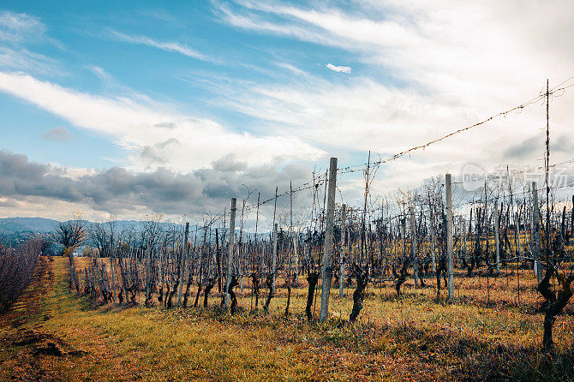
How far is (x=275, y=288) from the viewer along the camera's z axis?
28082mm

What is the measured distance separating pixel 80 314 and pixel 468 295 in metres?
24.4

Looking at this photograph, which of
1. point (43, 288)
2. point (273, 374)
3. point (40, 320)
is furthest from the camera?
point (43, 288)

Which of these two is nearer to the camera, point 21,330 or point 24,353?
point 24,353

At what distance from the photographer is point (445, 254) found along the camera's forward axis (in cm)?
2568

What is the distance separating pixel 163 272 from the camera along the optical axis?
38.8m

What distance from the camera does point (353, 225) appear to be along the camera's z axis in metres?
28.8

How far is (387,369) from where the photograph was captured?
7.49 m

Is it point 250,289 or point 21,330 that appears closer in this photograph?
point 21,330

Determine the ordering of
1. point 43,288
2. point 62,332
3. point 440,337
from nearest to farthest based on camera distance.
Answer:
point 440,337 < point 62,332 < point 43,288

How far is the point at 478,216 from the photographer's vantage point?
35.4 metres

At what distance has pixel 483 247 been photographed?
1788 inches

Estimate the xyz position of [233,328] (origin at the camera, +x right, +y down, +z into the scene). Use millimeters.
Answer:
(-1827, 4774, 12964)

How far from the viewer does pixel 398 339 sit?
9.40m

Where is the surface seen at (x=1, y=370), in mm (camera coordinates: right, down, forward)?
(-8437, 5315, 11553)

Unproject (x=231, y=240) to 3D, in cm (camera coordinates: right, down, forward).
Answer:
(-268, 243, 1824)

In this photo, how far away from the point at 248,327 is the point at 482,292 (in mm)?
12105

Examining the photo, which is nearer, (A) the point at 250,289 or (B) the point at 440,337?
(B) the point at 440,337

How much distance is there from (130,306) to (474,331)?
22418 millimetres

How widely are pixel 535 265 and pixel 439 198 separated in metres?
8.51

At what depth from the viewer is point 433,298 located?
17.4 metres

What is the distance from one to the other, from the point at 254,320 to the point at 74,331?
9484 millimetres

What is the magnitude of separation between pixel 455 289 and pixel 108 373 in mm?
17065
